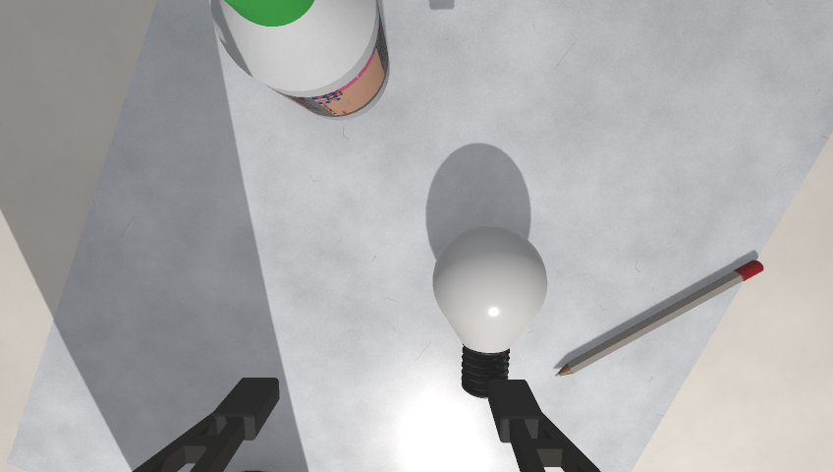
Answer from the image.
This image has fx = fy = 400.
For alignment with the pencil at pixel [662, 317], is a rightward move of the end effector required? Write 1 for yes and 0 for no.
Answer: 1
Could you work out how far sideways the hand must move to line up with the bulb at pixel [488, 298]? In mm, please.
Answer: 41 mm to the right
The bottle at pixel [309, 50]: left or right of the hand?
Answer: Left
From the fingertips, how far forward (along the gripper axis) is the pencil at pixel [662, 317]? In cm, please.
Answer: About 12.5 cm
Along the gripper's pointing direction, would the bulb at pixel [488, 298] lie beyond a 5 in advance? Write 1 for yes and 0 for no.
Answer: 0
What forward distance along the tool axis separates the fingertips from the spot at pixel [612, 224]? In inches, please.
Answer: About 5.2 in
